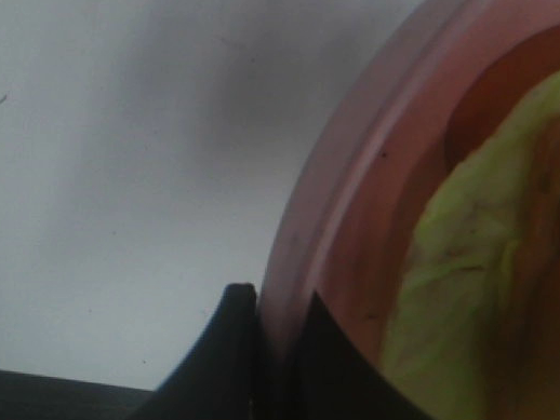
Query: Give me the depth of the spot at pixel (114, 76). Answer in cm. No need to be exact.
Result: Roughly 21 cm
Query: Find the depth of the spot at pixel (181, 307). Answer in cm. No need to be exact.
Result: Roughly 25 cm
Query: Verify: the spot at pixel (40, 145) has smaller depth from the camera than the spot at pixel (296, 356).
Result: No
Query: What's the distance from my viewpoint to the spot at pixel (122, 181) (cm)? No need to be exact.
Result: Roughly 22 cm
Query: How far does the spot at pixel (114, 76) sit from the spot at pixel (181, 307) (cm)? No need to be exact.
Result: Roughly 11 cm
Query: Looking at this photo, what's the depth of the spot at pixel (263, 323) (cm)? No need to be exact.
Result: Roughly 10 cm
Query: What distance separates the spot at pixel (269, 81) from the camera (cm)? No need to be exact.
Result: Roughly 24 cm
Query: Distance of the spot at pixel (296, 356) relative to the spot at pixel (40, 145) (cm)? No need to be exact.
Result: Roughly 16 cm
